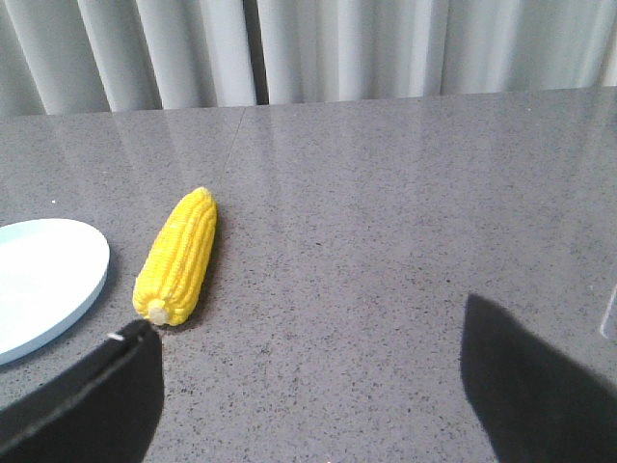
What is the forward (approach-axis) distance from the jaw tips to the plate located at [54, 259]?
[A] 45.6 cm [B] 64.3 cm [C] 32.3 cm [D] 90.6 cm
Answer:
[C]
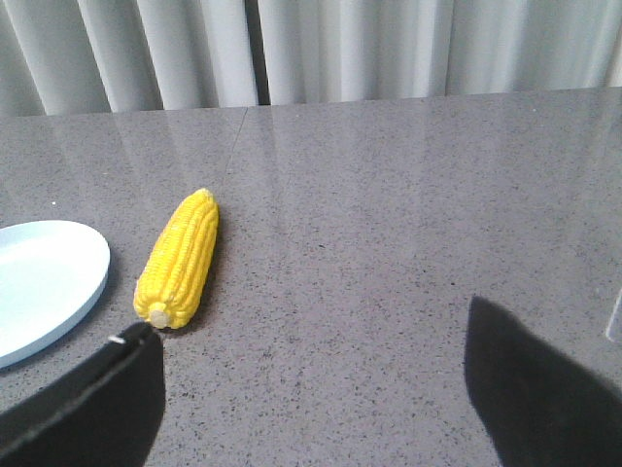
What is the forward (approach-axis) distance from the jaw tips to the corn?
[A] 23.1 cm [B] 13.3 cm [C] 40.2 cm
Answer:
[A]
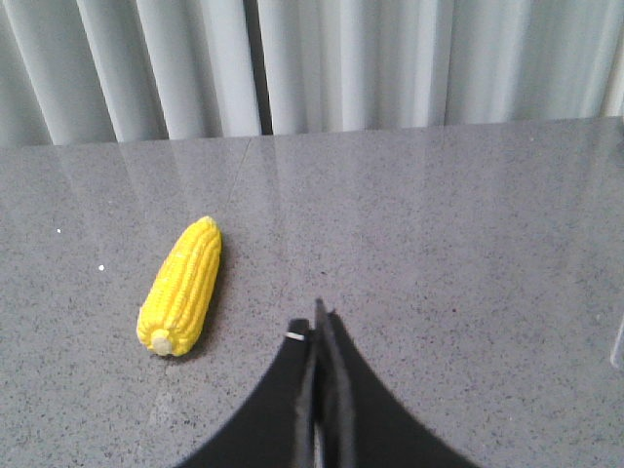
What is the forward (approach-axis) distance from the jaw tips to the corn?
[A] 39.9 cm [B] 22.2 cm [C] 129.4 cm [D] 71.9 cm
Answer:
[B]
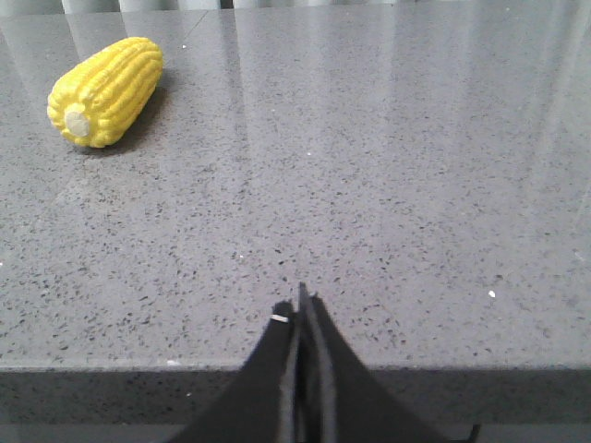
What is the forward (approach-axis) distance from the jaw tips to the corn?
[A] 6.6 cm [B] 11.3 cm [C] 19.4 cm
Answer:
[C]
